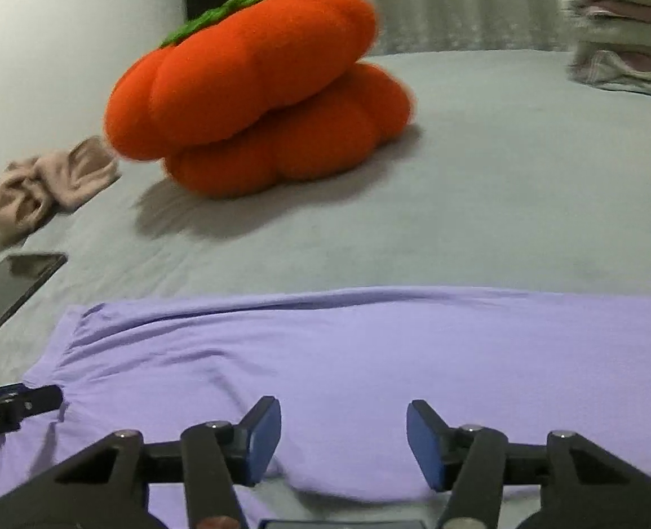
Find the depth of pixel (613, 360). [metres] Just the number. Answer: 0.203
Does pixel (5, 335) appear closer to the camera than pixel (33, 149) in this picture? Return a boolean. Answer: True
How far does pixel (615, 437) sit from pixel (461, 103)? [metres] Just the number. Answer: 0.635
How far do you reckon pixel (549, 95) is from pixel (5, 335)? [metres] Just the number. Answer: 0.936
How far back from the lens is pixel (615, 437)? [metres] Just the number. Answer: 0.165
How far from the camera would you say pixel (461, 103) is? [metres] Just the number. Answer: 0.673
